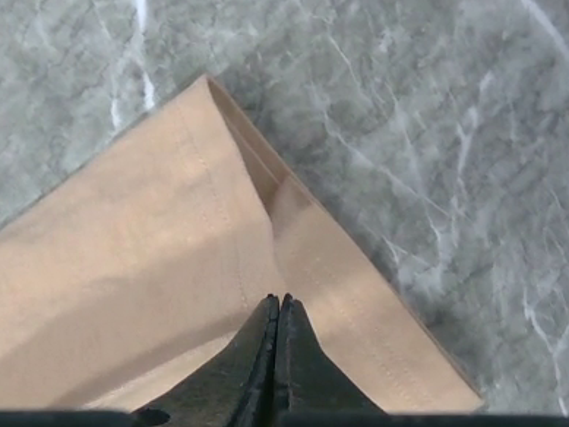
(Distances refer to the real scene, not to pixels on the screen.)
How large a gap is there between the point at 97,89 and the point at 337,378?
0.615ft

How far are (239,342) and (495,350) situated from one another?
176mm

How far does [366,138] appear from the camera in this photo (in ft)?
0.789

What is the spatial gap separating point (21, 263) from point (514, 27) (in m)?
0.229

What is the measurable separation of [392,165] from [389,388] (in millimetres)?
94

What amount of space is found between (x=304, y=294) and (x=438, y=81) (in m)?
0.104

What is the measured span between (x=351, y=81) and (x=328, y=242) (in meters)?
0.067

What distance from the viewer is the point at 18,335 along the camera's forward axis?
0.252m

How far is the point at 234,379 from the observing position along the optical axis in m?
0.091

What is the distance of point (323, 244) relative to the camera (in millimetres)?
242

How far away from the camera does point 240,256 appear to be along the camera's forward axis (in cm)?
24.1

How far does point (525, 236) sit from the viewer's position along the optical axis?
0.800ft

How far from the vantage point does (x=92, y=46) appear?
0.781 ft

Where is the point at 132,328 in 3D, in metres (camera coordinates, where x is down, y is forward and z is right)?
(0.050, 0.248, -0.066)

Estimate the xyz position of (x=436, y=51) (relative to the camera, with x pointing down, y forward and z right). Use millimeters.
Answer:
(-66, 236, 62)

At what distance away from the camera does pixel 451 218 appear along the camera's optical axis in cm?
24.4

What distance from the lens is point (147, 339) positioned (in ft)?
0.813

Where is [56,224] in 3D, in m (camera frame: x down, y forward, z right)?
(0.005, 0.247, -0.097)
